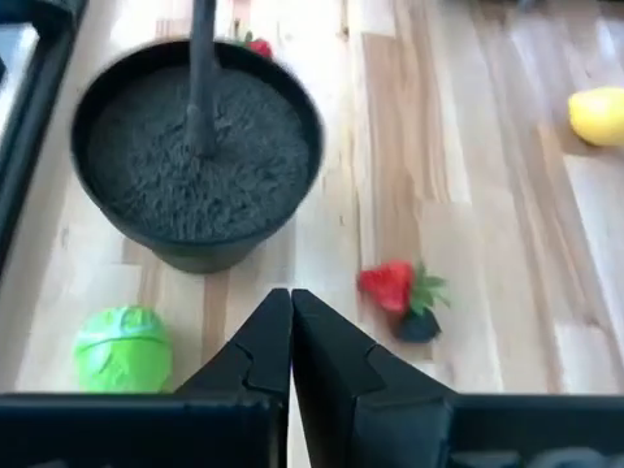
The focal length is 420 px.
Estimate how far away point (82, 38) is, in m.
0.344
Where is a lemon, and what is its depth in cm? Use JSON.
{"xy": [607, 109], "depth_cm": 31.8}
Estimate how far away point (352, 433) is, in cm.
6.0
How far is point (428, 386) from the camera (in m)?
0.060
